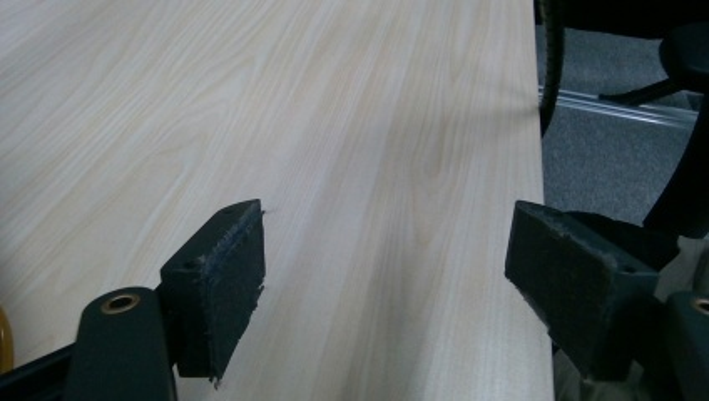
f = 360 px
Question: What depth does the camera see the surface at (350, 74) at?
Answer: It's 30.0 cm away.

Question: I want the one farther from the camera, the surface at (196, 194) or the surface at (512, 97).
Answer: The more distant is the surface at (512, 97).

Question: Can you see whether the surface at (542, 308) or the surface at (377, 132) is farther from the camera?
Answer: I'd go with the surface at (377, 132).

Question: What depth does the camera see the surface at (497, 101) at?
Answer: Depth: 28.2 cm.

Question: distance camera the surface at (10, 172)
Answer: 23.6 cm or so.

